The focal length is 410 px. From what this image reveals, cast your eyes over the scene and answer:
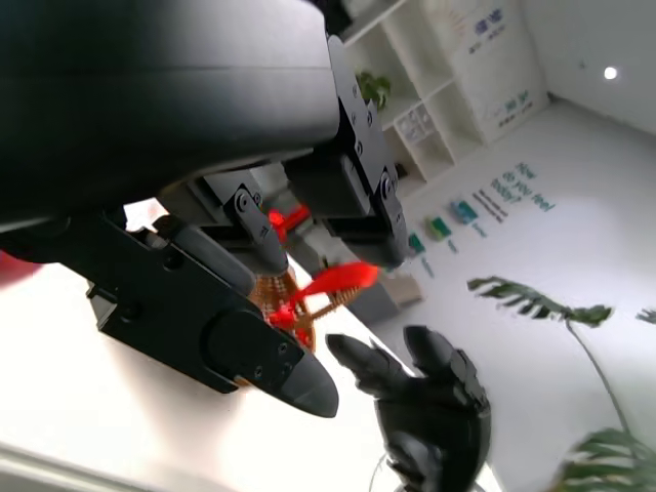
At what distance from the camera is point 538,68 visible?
3853 millimetres

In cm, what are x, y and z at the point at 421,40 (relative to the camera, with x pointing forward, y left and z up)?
(380.1, -82.9, 193.6)

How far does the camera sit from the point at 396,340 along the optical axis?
132.25 inches

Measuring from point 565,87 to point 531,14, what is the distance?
2.353 ft

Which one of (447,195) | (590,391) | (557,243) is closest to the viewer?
(590,391)

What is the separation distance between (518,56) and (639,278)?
2.319 meters

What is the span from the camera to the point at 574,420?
7.590ft

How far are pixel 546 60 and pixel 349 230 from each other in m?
4.393

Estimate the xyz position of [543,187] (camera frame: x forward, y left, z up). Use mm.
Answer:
(3418, -1777, 499)

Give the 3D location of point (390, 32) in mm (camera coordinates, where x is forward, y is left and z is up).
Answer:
(3714, -518, 1967)

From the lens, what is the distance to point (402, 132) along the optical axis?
4.142 metres

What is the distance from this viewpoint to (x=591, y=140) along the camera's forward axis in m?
3.410

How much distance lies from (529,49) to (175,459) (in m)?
4.425

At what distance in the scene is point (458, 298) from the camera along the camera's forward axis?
3.252m

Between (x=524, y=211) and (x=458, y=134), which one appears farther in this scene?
(x=458, y=134)

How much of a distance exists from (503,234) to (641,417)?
1.602 m

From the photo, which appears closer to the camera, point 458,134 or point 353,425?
point 353,425

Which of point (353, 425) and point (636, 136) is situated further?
point (636, 136)

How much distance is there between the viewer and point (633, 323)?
8.005 ft

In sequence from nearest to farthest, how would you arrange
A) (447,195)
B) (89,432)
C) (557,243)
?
(89,432), (557,243), (447,195)

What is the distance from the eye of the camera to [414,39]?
3788 millimetres

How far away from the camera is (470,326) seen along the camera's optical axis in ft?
9.998
